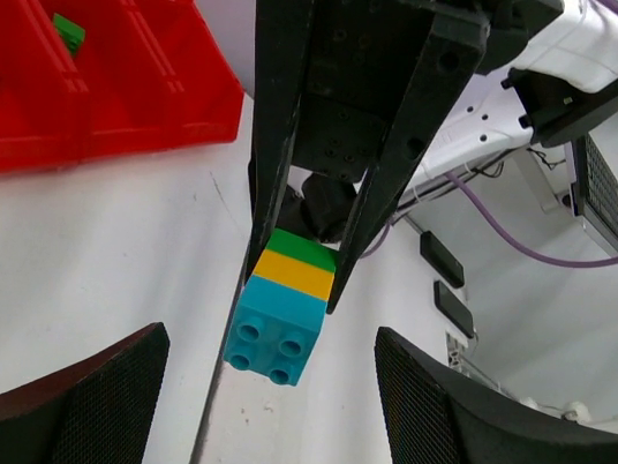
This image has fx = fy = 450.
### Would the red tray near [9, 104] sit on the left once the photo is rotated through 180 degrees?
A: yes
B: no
B

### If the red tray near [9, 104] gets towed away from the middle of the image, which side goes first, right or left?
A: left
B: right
A

